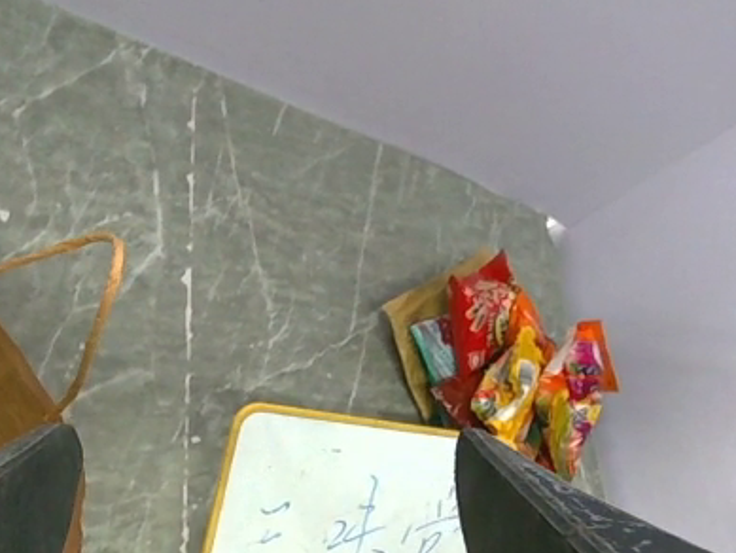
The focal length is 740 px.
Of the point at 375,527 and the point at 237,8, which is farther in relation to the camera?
the point at 237,8

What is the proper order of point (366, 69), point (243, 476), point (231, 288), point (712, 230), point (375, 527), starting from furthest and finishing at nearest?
point (712, 230) → point (366, 69) → point (231, 288) → point (375, 527) → point (243, 476)

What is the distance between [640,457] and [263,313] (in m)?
0.572

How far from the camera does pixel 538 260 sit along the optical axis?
1.127m

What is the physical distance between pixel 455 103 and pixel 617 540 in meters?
0.923

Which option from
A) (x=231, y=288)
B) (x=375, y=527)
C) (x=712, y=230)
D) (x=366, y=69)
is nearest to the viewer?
(x=375, y=527)

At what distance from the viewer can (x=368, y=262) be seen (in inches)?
35.05

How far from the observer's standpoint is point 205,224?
76.2 centimetres

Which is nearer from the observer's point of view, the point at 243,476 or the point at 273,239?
the point at 243,476

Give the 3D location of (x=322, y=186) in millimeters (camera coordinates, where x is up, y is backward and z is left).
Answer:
(106, -901, 56)

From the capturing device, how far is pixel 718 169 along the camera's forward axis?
103.8 cm

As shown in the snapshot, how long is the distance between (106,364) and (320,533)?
0.766ft

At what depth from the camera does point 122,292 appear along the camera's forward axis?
0.664 metres

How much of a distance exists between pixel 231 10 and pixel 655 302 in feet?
2.209

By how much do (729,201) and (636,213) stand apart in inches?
5.32

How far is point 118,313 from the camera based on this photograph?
25.61 inches

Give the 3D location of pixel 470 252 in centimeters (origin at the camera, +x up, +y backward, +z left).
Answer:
(3.0, -102.7, -13.6)

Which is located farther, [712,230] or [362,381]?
[712,230]

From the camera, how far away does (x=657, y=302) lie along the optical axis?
1053 millimetres

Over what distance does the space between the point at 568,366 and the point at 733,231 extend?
1.137ft

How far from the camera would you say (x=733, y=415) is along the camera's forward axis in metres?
0.927

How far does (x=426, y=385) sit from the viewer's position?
81.7 cm

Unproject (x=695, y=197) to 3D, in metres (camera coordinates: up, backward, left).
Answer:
(0.103, -1.054, -0.438)
